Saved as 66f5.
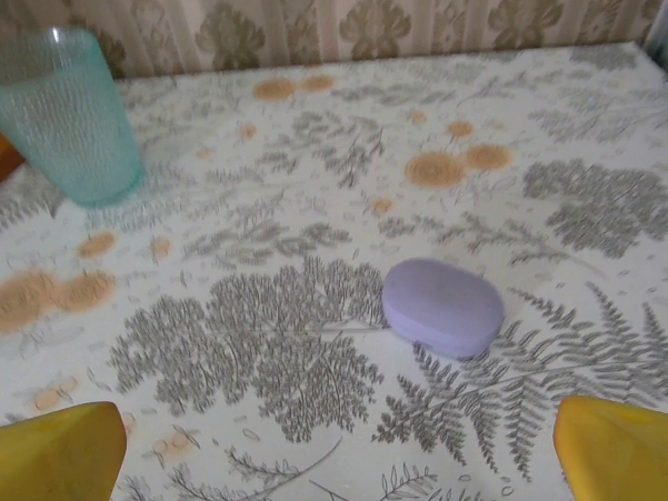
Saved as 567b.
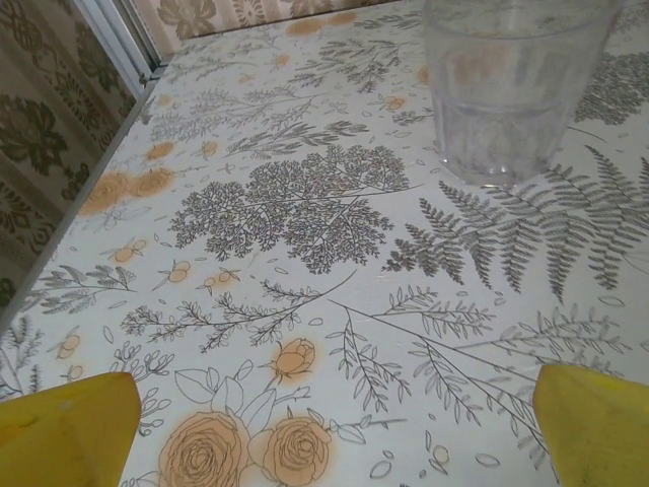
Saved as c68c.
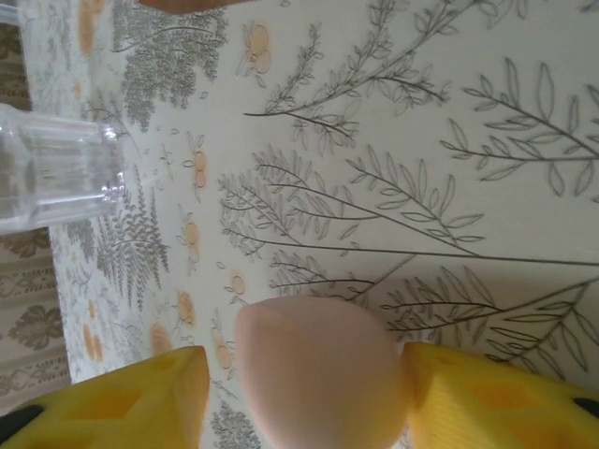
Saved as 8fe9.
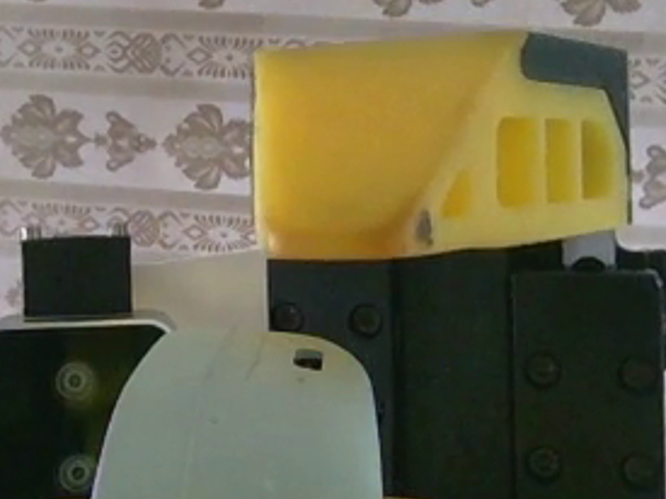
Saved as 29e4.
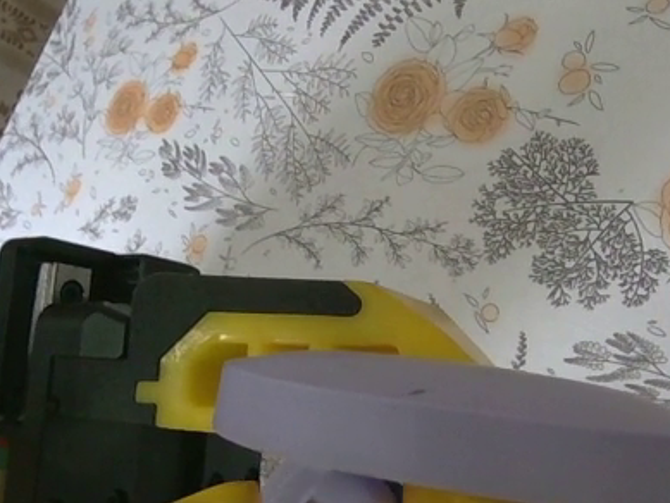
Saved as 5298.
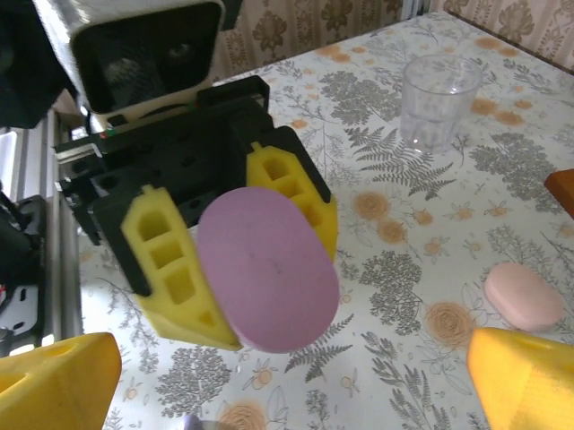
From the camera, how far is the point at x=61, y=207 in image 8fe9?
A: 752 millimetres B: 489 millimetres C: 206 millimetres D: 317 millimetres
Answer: A
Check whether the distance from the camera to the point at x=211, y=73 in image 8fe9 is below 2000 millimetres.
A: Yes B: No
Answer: A
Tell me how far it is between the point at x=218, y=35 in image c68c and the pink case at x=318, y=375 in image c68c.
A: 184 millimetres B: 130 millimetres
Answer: B
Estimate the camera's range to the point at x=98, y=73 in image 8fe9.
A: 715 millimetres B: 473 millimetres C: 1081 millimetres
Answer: A
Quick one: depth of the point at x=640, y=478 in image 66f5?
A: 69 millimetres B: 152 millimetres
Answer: A
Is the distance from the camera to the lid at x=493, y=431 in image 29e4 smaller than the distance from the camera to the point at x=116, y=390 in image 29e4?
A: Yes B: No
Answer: A
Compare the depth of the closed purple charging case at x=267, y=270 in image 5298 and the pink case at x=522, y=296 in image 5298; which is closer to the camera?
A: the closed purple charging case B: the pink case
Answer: A
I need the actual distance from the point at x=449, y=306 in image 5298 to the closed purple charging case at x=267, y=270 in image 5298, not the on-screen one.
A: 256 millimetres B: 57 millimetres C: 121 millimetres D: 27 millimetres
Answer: A
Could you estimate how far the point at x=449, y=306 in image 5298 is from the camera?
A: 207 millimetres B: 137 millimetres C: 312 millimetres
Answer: C
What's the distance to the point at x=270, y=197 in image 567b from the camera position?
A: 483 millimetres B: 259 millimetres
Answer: B
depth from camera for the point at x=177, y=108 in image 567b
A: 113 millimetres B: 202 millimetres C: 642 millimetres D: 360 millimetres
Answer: D
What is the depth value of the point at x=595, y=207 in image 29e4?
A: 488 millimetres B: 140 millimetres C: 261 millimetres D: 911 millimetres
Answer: C
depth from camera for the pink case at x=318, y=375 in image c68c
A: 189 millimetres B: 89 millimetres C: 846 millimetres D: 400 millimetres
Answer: B
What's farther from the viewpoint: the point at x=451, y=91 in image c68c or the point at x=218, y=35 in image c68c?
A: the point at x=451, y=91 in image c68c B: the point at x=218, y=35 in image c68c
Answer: B
